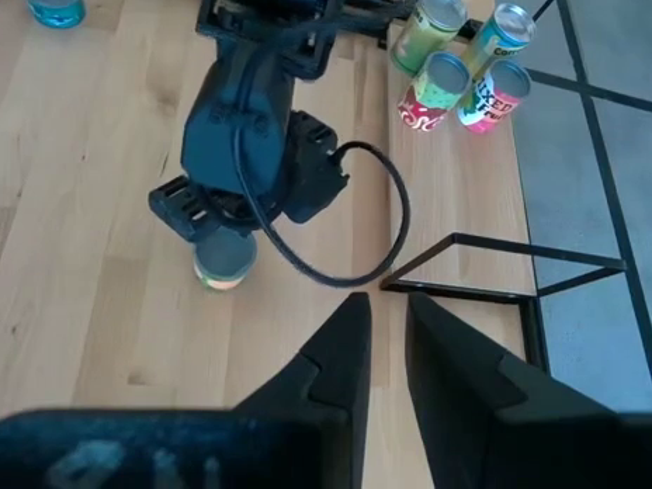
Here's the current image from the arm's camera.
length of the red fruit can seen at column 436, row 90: 103 millimetres
